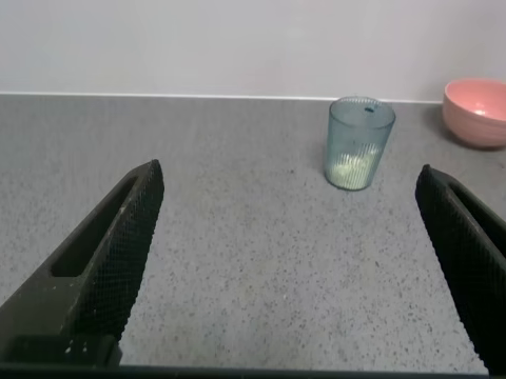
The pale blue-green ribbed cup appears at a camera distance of 48cm.
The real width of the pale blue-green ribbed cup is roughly 7cm.
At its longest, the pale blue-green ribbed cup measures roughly 13cm.
